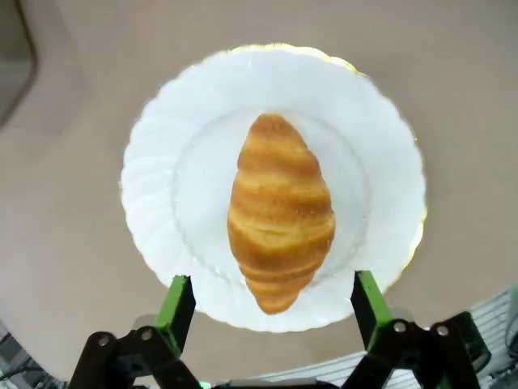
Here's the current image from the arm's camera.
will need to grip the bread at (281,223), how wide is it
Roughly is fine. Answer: Roughly 0.06 m.
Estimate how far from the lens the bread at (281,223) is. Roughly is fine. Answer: Looks like 0.16 m.
